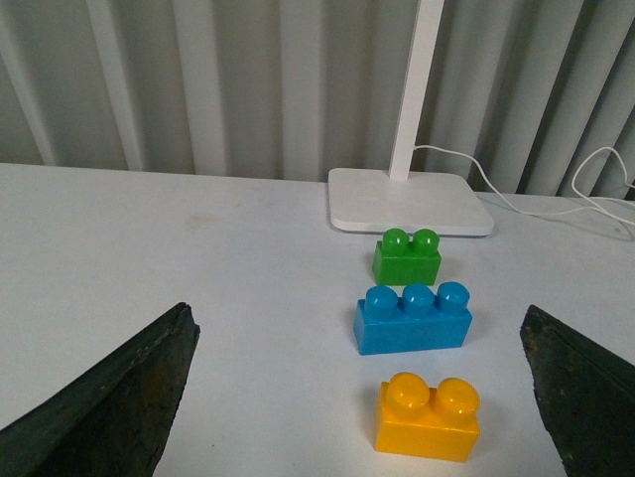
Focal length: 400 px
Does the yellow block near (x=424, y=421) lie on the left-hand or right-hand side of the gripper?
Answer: Right.
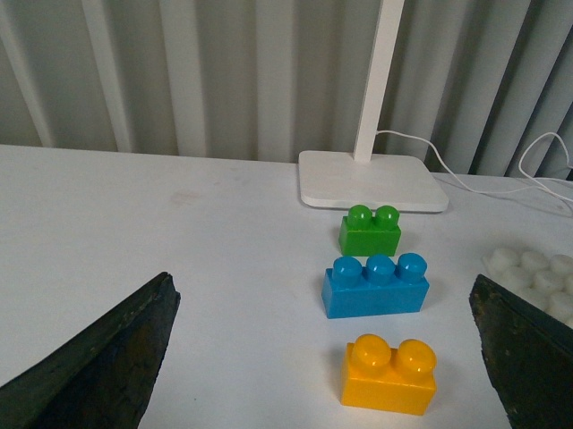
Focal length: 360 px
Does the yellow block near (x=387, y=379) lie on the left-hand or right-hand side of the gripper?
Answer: Right.
